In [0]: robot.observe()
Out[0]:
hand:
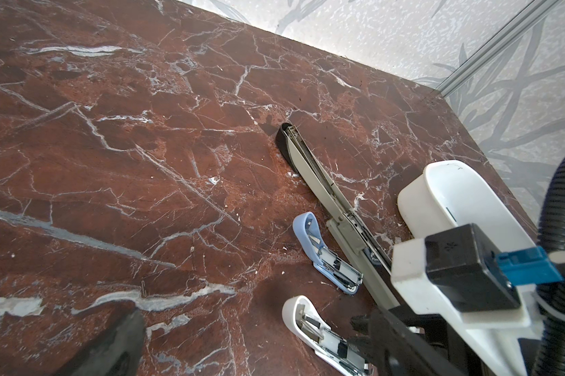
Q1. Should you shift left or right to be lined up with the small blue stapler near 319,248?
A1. Right

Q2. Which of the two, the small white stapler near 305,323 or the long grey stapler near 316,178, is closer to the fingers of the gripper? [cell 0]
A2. The small white stapler

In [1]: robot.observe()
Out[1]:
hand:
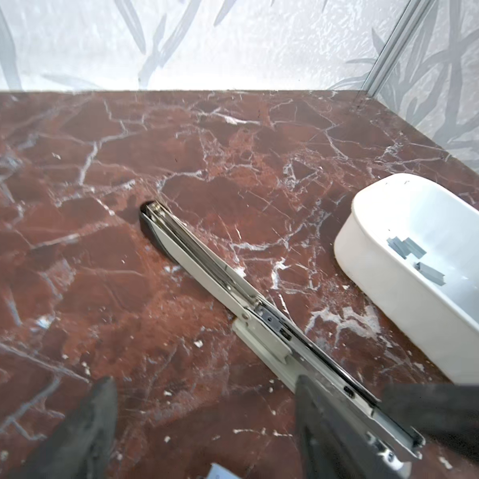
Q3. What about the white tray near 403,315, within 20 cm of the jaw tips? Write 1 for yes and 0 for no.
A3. 0

